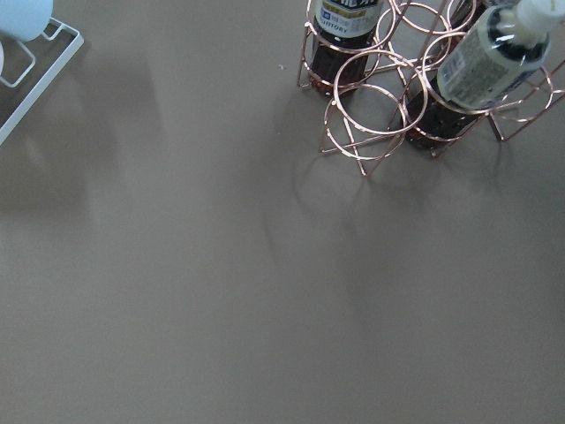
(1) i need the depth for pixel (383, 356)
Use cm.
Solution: 41.8 cm
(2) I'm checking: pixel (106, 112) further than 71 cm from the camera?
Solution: No
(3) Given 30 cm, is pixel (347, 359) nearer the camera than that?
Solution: No
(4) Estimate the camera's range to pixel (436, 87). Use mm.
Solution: 391 mm
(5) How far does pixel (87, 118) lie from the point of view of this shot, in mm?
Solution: 474 mm
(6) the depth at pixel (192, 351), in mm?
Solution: 411 mm
